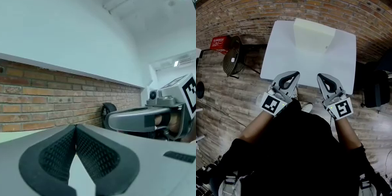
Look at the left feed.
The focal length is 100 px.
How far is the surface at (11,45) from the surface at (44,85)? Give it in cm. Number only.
36.1
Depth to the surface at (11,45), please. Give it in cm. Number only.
33.9
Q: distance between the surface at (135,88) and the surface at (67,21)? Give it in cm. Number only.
225.7
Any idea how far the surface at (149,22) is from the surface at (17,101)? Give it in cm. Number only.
339.2
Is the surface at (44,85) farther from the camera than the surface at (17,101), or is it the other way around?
surface at (44,85)
